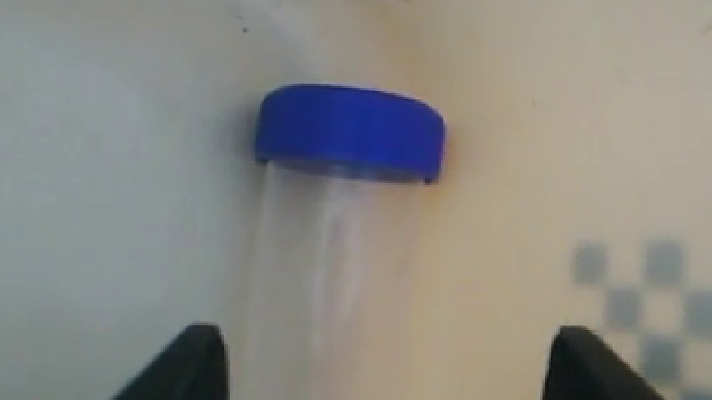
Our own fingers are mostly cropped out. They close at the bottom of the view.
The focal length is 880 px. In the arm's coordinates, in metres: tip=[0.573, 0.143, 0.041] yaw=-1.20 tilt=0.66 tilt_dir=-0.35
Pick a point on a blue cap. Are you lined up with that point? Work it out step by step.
Blue cap: at (314, 137)
Spot straight below the gripper: (286, 358)
Error right in the image ≈ 0.000 m
Error up in the image ≈ 0.038 m
Image right, in the arm's axes = (cos(yaw), sin(yaw)) = (cos(-1.20), sin(-1.20)) = (0.362, -0.932)
Image up, in the arm's axes = (-sin(yaw), cos(yaw)) = (0.932, 0.362)
Move = error right · image right + error up · image up = 0.000 · (0.362, -0.932) + 0.038 · (0.932, 0.362) = (0.035, 0.014) m
Target = tip + move = (0.573, 0.143) + (0.035, 0.014) = (0.608, 0.157) m
Length of the move = √(0.035² + 0.014²) = 0.038 m
Lined up (within 0.02 m)? 0.038 ≥ 0.02, so no
